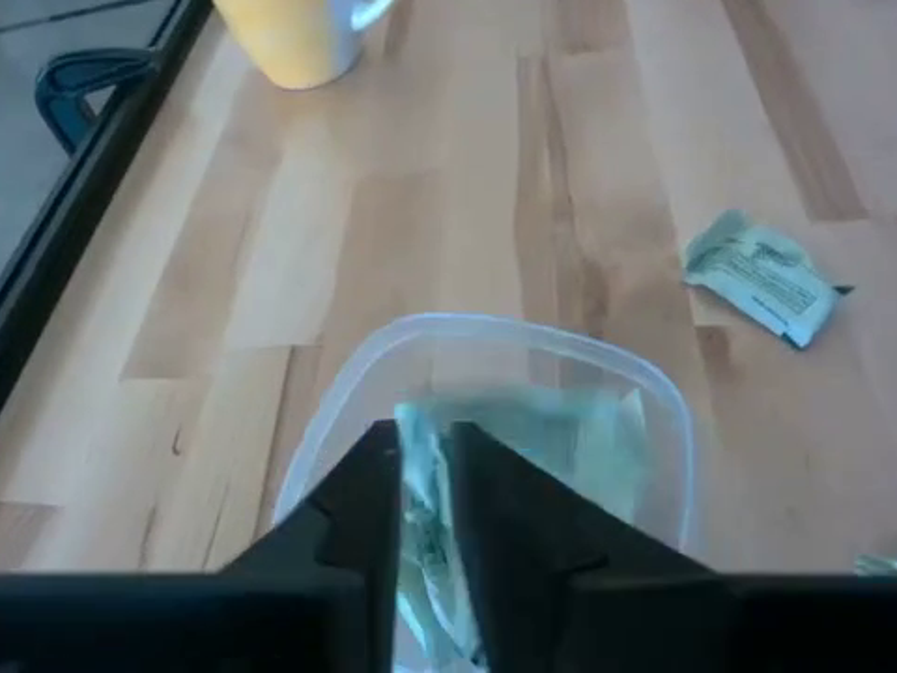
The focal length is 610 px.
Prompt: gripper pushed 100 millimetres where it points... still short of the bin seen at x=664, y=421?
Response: No

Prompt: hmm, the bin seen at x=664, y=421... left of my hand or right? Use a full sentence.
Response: In this image, the bin seen at x=664, y=421 sits on the gripper's right.

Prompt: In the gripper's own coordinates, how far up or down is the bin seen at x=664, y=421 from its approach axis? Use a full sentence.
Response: In gripper coordinates, the vertical correction needed to align with the bin seen at x=664, y=421 is 30 millimetres down.

